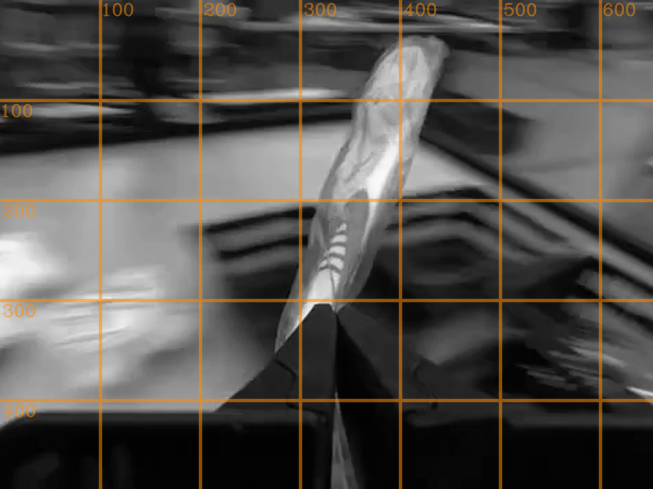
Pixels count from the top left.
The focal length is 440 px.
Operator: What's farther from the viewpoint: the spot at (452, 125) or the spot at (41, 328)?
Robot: the spot at (452, 125)
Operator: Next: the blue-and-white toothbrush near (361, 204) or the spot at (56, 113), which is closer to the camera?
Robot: the blue-and-white toothbrush near (361, 204)
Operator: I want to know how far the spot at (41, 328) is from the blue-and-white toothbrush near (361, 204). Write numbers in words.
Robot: twenty-three centimetres
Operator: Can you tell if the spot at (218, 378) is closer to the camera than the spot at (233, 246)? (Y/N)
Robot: Y
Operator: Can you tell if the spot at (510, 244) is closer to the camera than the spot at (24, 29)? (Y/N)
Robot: Y
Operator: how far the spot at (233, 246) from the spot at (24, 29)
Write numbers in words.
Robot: two hundred twenty-five centimetres
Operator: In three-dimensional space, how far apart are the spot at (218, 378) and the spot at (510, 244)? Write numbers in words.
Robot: twenty-eight centimetres
